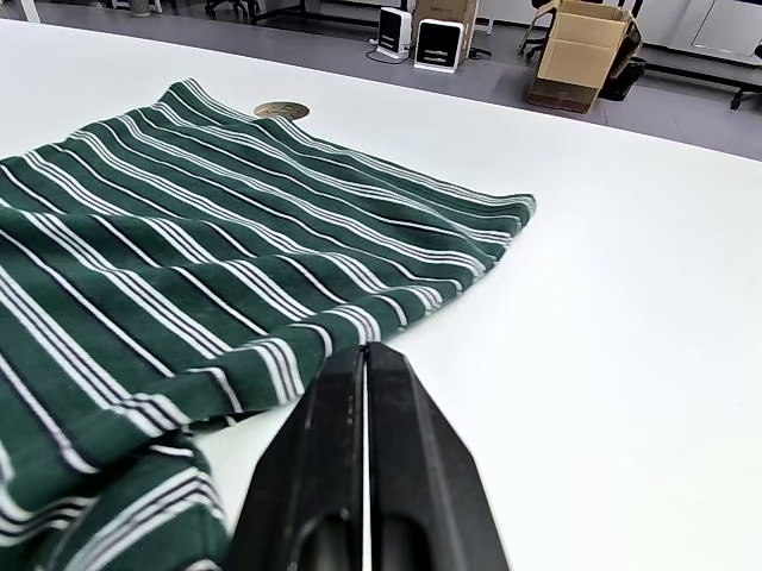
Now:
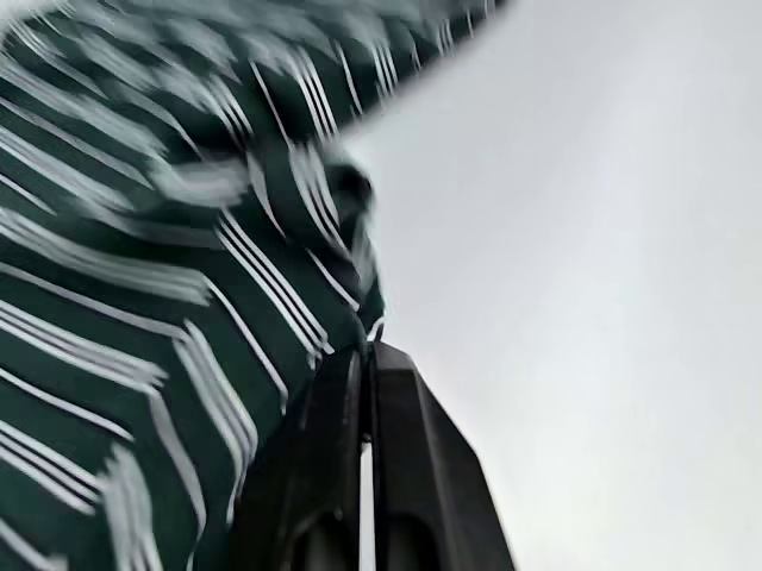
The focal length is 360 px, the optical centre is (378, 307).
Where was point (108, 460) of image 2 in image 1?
out of view
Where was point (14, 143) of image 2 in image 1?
out of view
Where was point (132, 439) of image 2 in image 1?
out of view
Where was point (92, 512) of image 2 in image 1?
out of view
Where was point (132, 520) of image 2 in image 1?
out of view
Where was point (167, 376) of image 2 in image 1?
out of view
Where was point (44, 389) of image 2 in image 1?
out of view
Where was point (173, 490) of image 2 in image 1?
out of view
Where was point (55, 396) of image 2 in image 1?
out of view
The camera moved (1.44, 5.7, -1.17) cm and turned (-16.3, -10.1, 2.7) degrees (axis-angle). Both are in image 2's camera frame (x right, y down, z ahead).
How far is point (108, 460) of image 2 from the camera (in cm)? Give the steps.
Same point in image 1: out of view, so can't triangulate
Estimated depth: about 12.7 cm
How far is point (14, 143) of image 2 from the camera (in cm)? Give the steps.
Same point in image 1: out of view, so can't triangulate
Estimated depth: about 19.1 cm
